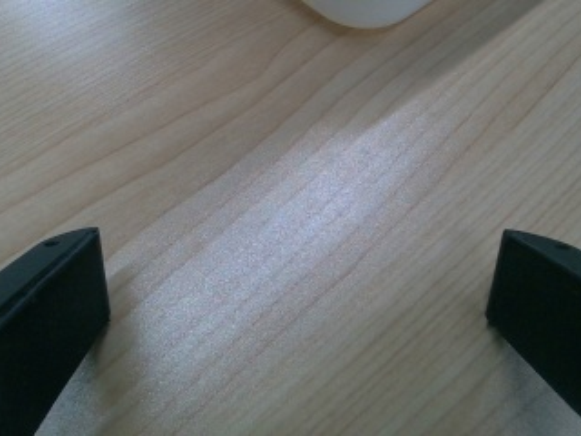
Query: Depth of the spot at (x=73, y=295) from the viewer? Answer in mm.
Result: Roughly 70 mm
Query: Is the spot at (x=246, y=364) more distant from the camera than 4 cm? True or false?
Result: True
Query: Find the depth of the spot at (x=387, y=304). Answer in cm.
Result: Roughly 10.1 cm
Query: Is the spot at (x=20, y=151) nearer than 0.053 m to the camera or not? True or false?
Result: False
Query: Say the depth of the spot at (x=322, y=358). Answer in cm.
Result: Roughly 9.4 cm
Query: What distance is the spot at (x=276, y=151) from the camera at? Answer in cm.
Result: Roughly 11.9 cm
